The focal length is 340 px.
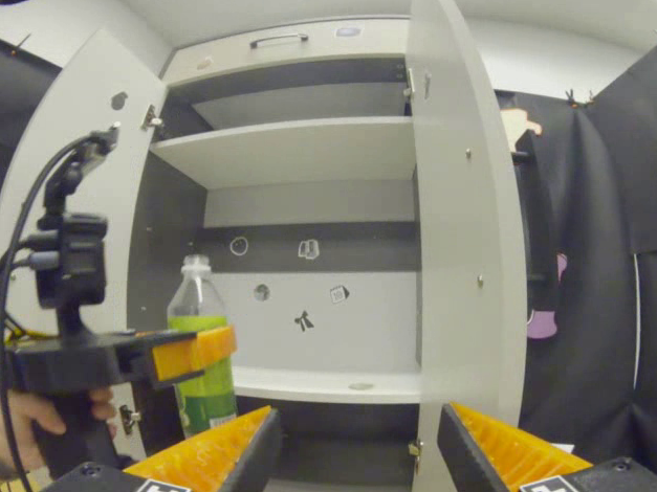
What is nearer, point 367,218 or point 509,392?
point 509,392

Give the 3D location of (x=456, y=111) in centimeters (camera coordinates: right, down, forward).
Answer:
(9.9, -12.5, 23.5)

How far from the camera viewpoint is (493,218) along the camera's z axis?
17.3cm

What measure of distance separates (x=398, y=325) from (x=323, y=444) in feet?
1.154

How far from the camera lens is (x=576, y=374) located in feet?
2.432

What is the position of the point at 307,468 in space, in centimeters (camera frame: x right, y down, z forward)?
(-4.8, 47.5, 50.5)

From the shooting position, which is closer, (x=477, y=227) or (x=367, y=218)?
(x=477, y=227)

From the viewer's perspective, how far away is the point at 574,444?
0.690 m

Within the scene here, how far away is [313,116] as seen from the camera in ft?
2.312

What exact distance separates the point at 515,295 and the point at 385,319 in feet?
1.786

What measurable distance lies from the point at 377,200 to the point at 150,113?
509 mm

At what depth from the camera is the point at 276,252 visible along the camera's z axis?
743mm

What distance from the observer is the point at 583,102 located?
93.5 centimetres

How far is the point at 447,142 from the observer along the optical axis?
27.0 centimetres

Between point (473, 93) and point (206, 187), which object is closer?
point (473, 93)

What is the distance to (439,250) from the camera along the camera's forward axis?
1.041 feet

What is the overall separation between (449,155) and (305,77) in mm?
419

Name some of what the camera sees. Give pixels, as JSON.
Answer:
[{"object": "bottle", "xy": [198, 298]}]
